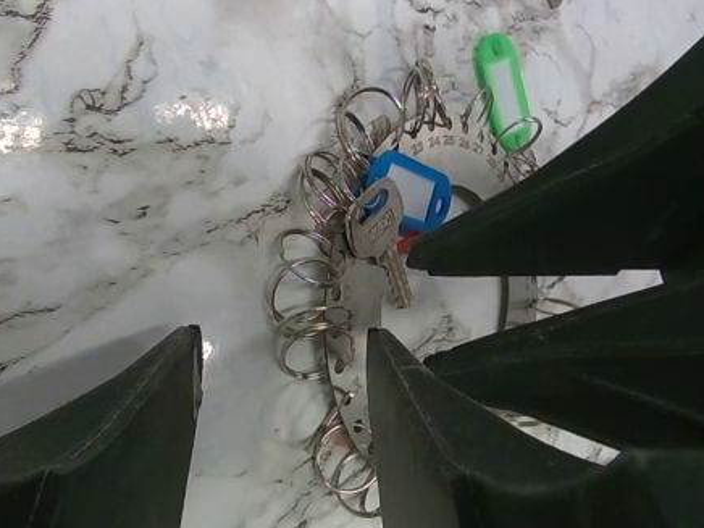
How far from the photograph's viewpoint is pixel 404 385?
0.347ft

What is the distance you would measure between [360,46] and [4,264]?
5.31 inches

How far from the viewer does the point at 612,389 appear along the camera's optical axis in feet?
0.509

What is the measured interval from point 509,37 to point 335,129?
120 mm

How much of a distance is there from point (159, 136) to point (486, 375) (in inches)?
4.00

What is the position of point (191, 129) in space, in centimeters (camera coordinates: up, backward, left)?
(3.6, -16.7, 4.3)

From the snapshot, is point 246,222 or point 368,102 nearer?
point 246,222

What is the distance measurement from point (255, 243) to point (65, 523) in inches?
4.76

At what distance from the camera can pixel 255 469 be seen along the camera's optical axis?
183 mm

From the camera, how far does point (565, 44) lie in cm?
32.1

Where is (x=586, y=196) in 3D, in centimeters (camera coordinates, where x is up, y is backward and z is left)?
(1.7, -16.4, -5.9)

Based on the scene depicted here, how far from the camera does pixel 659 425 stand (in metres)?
0.163

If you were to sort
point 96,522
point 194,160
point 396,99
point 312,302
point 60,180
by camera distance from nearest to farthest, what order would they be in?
point 96,522 → point 60,180 → point 194,160 → point 312,302 → point 396,99

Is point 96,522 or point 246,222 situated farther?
point 246,222

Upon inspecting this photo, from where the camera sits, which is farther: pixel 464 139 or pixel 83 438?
pixel 464 139

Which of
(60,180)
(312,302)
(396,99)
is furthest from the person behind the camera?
(396,99)

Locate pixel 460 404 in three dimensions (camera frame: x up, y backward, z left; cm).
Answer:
(-2.2, -9.8, -1.7)

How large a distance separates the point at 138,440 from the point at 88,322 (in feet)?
0.203

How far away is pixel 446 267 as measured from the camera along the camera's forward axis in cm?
18.8

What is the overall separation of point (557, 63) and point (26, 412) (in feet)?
0.919

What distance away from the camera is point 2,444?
0.259ft

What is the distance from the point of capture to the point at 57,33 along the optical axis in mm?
141

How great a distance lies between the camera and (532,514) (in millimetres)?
46
